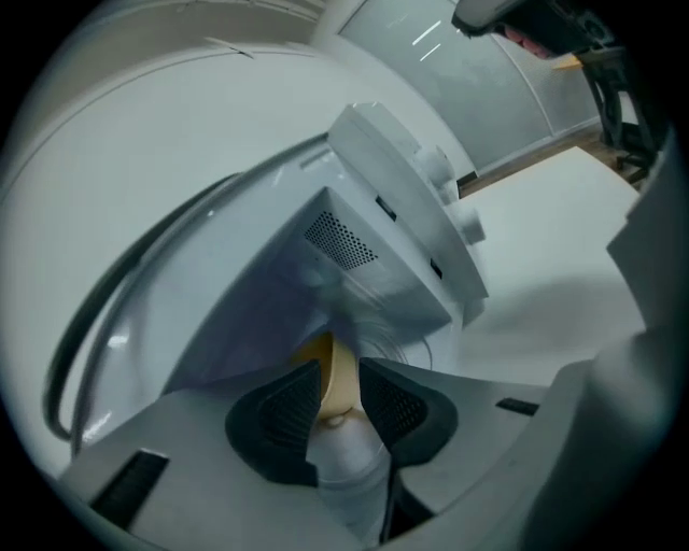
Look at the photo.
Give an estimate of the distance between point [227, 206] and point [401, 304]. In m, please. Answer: 0.165 m
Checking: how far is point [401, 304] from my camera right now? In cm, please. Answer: 16.3 cm
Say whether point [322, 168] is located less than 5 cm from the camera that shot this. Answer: No
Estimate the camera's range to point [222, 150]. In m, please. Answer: 0.348 m
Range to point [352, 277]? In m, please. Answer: 0.167 m
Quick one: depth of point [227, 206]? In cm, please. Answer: 6.9 cm
